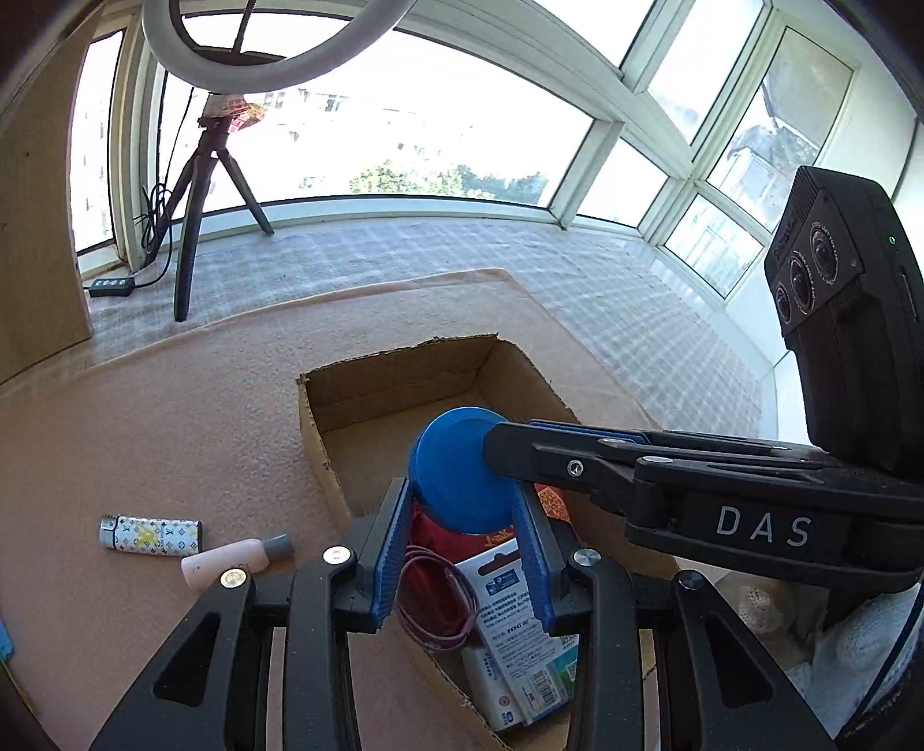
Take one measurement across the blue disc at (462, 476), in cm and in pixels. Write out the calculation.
Real size ≈ 4.6 cm
Edge pixels: (448, 411), (475, 534)
Size in the image = √((475 - 448)² + (534 - 411)²) = 126 px
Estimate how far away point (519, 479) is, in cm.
11.2
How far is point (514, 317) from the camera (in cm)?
43.8
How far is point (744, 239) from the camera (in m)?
1.031
